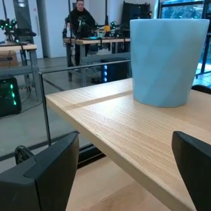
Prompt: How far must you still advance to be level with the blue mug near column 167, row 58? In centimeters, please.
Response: 11.4 centimeters

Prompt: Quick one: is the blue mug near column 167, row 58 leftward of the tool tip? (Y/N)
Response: N

